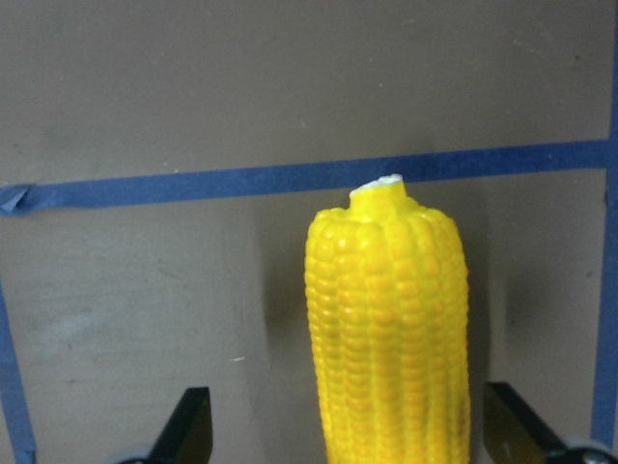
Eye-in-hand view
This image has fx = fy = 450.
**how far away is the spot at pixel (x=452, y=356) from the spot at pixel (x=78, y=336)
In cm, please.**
about 13.8 cm

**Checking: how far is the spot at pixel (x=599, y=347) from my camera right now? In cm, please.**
about 17.9 cm

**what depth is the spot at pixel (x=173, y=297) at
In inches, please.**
about 6.7 in

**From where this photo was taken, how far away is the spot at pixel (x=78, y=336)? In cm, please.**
about 17.4 cm

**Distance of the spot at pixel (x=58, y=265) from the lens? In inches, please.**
about 6.6 in

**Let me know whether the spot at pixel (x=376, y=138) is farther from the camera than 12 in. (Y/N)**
N

